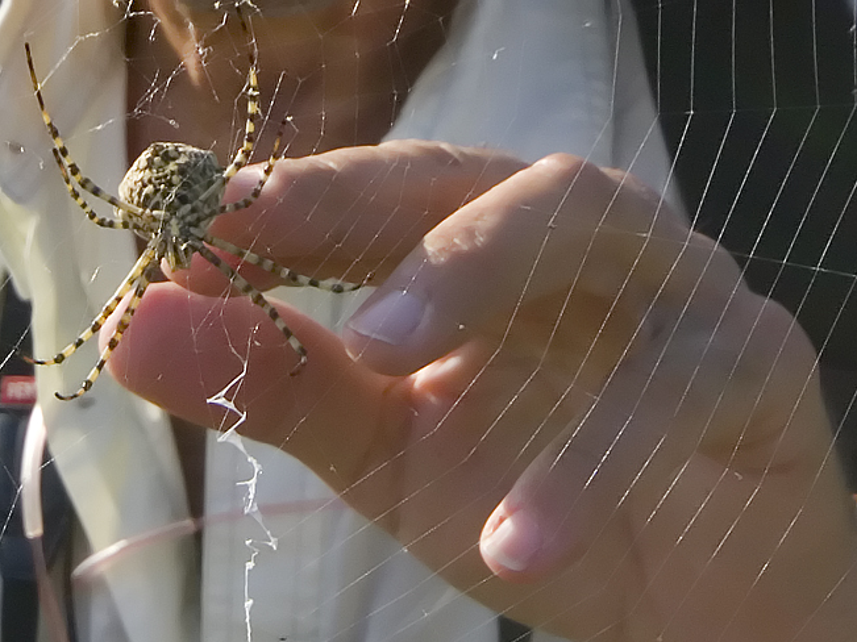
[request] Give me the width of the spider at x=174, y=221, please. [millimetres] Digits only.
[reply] 40
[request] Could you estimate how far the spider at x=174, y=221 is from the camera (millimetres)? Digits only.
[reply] 141
